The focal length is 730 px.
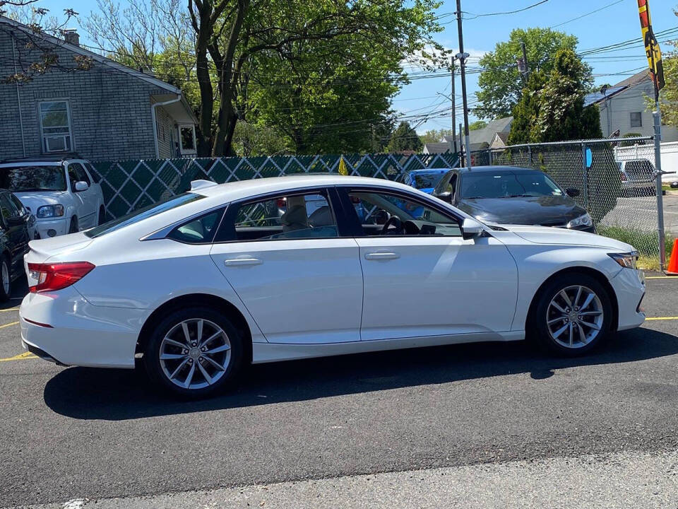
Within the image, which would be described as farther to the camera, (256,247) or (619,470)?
(256,247)

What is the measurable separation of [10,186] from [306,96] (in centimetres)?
2422

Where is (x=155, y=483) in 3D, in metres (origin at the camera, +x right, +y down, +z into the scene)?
(-1.01, 1.26, 4.00)

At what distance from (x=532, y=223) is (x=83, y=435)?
723cm

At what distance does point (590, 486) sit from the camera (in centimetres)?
380

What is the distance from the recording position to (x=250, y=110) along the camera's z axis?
47531 mm

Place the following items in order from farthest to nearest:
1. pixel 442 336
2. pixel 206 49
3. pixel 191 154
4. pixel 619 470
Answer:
pixel 191 154 > pixel 206 49 > pixel 442 336 > pixel 619 470

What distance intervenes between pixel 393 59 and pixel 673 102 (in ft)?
51.7

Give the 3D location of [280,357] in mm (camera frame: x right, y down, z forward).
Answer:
(-440, 776, 5496)

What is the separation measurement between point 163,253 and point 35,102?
17.4 m

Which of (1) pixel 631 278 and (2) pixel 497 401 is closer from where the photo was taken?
(2) pixel 497 401

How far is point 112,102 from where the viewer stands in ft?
67.8

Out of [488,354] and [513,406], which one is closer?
[513,406]

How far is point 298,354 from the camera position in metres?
5.52

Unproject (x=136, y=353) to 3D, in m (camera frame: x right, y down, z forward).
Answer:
(-1.63, 0.80, 5.88)

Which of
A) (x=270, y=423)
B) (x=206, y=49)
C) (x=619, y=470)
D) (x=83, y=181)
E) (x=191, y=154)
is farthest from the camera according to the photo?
(x=191, y=154)

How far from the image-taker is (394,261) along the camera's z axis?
564 centimetres

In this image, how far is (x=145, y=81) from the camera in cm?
2070

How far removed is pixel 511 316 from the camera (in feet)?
19.4

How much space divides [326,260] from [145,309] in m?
1.37

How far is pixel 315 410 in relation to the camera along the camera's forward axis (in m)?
5.07

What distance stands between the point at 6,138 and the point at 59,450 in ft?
59.2

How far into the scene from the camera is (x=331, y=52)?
90.2 ft
